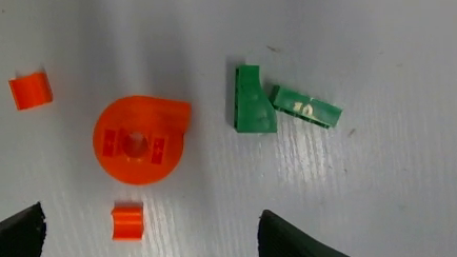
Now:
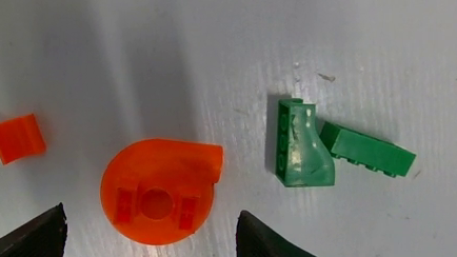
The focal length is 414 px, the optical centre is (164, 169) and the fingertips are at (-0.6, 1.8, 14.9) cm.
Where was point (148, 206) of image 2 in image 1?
[128, 145]
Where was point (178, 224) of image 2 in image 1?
[151, 160]
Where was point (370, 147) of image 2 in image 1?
[304, 102]
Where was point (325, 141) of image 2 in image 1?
[269, 96]
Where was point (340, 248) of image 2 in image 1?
[288, 192]
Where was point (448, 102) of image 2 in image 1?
[373, 72]
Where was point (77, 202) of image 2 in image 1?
[74, 143]
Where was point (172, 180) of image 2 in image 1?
[149, 128]
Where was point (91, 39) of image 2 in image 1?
[92, 15]
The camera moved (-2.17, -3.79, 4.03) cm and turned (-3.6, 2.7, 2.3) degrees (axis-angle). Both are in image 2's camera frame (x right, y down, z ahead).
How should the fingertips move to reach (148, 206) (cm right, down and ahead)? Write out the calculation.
In image 1: (128, 145)
Lens distortion: small
Corrected for the turn = (128, 145) rotated by (3.6, -2.7, -2.3) degrees = (107, 120)
Disparity in y = 120 - 206 = -86 px
Pixels from centre = 120 - 169 = -49 px
Depth = (focal length * move down - pixels from centre * move ahead) / disparity = (414 * (-3.79) - (-49) * 4.03) / (-86) = (-1569.06 - (-197.47)) / (-86) = -1371.59 / (-86) = 15.9 cm
Right of the camera = (x - centre x) * depth / focal length = (148 - 164) * 15.9 / 414 = -0.6 cm
Down from the camera = (y - centre y) * depth / focal length = (206 - 169) * 15.9 / 414 = 1.4 cm
From the fingertips = (right, down, depth) - fingertips = (-0.6, 1.4, 15.9) - (-0.6, 1.8, 14.9) = (0.0, -0.4, 1.0) cm
If I closed now, would that point be between the fingertips? maybe
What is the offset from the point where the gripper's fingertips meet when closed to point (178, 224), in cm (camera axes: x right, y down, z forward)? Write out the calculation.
In image 1: (151, 160)
Lens distortion: small
Corrected for the turn = (151, 160) rotated by (3.6, -2.7, -2.3) degrees = (130, 135)
Disparity in y = 135 - 224 = -89 px
Pixels from centre = 135 - 169 = -34 px
Depth = (focal length * move down - pixels from centre * move ahead) / disparity = (414 * (-3.79) - (-34) * 4.03) / (-89) = (-1569.06 - (-137.02)) / (-89) = -1432.04 / (-89) = 16.1 cm
Right of the camera = (x - centre x) * depth / focal length = (178 - 164) * 16.1 / 414 = 0.5 cm
Down from the camera = (y - centre y) * depth / focal length = (224 - 169) * 16.1 / 414 = 2.1 cm
From the fingertips = (right, down, depth) - fingertips = (0.5, 2.1, 16.1) - (-0.6, 1.8, 14.9) = (1.1, 0.3, 1.2) cm
If I closed now, would that point be between the fingertips? maybe
